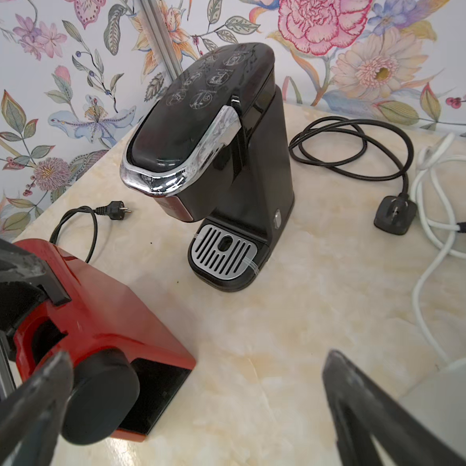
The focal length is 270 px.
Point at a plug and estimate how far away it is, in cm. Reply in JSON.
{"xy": [397, 211], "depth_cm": 35.0}
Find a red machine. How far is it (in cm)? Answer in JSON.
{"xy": [98, 324], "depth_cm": 21.4}
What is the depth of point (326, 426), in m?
0.280
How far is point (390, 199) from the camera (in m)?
0.366
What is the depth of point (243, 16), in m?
0.539
